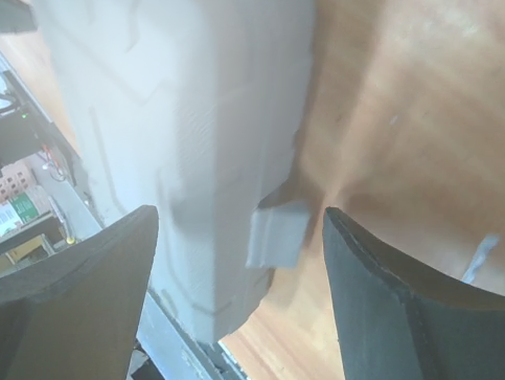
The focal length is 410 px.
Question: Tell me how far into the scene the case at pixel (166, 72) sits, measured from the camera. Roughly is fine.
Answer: ~4 inches

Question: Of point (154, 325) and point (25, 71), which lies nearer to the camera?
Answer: Point (25, 71)

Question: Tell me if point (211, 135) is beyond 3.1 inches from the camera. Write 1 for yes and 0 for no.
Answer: 1

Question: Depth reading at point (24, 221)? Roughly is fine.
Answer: ~37 inches

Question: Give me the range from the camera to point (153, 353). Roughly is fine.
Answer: ~31 inches

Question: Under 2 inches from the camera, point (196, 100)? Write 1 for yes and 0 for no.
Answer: 0

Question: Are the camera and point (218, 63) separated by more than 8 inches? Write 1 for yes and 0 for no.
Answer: 0

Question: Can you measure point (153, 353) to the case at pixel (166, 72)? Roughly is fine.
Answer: ~31 inches

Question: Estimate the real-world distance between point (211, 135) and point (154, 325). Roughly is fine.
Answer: ~23 inches

